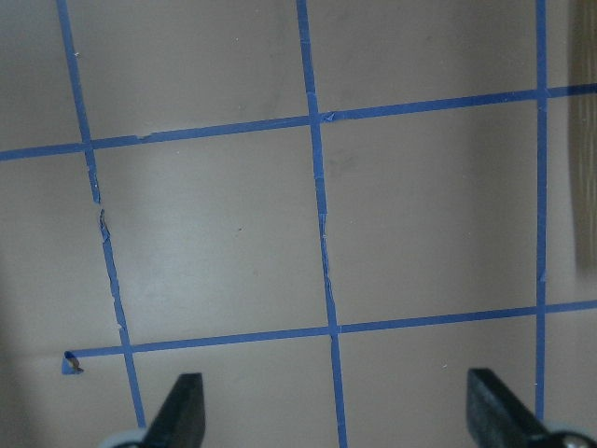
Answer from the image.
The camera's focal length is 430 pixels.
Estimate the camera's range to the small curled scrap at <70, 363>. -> That's 51.9cm.
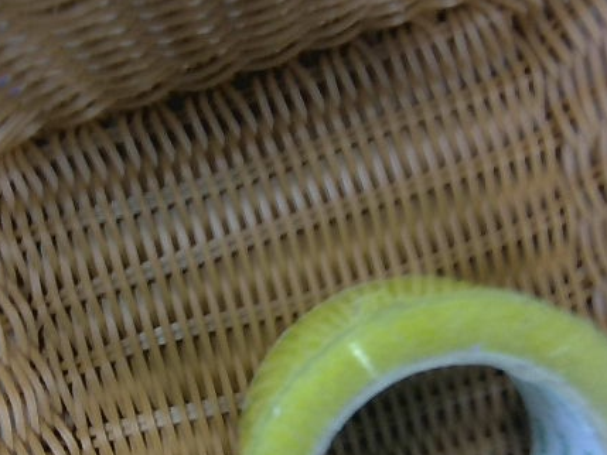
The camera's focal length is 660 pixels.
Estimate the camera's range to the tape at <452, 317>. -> That's 16.2cm.
